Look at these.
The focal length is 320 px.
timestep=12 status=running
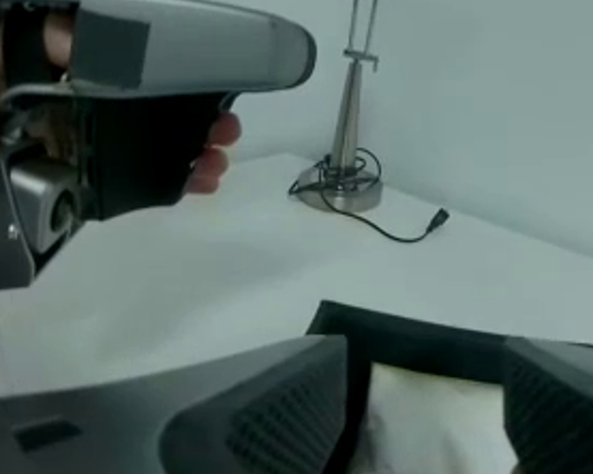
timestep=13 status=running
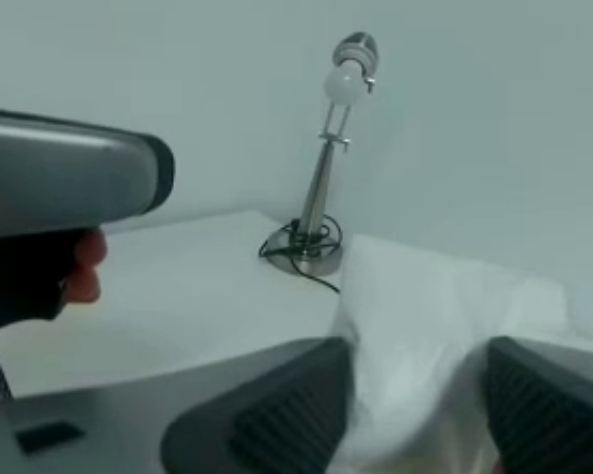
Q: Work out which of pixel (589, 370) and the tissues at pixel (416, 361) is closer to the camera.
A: pixel (589, 370)
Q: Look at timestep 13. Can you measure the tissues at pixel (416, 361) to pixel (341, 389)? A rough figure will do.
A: 3 cm
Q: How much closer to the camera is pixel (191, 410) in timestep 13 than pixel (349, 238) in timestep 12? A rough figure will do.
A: 38 cm
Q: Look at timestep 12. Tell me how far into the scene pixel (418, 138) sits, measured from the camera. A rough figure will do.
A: 56 cm
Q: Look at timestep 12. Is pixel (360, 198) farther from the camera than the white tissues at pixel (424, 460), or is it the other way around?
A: pixel (360, 198)
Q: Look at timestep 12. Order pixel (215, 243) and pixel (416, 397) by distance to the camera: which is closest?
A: pixel (416, 397)
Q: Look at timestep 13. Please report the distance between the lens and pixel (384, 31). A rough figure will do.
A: 60 cm
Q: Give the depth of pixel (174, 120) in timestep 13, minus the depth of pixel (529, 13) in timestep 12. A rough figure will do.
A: 33 cm
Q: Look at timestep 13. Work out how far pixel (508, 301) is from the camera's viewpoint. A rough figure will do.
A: 11 cm
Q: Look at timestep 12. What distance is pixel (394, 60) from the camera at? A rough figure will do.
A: 53 cm
